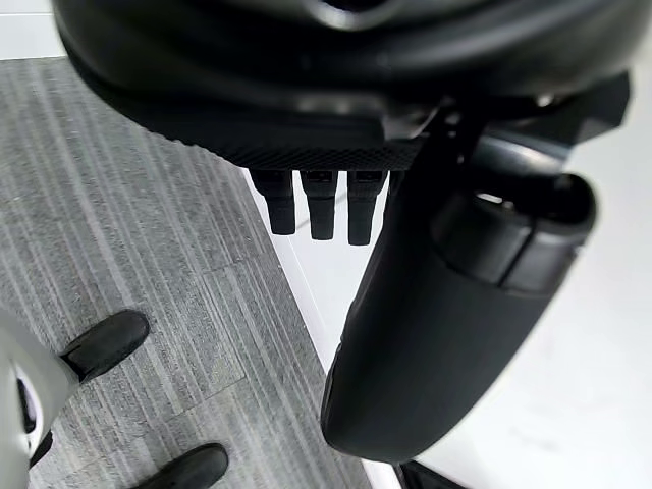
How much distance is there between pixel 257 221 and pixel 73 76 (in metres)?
0.398

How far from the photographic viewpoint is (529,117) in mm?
45

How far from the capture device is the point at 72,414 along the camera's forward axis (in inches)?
18.73

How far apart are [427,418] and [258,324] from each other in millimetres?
606

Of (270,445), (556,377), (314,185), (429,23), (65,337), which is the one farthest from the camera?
(270,445)

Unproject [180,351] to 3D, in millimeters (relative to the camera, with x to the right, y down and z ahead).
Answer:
(-293, 175, 557)

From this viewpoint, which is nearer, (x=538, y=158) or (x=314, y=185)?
(x=538, y=158)

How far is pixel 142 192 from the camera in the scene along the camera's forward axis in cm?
56.1

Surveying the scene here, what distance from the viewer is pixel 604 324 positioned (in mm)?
204

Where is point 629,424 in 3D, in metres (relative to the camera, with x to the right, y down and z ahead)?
(0.206, 0.120, 0.212)

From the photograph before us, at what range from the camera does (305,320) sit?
0.669 metres

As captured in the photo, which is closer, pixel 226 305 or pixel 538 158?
pixel 538 158

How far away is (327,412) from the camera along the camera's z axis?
0.072m

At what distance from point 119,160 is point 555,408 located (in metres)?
0.717

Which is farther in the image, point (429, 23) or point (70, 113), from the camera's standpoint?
point (70, 113)

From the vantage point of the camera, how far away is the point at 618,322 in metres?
0.197

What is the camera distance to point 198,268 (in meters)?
0.589

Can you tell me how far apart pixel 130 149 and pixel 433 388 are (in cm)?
68.4

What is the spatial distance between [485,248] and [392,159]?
33 mm

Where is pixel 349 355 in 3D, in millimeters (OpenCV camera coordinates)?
(2, 20, 61)

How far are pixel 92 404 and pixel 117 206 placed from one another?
0.335 m

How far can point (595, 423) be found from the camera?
23.2 cm

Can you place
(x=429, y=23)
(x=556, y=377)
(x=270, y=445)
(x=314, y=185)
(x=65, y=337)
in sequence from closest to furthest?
1. (x=429, y=23)
2. (x=314, y=185)
3. (x=556, y=377)
4. (x=65, y=337)
5. (x=270, y=445)
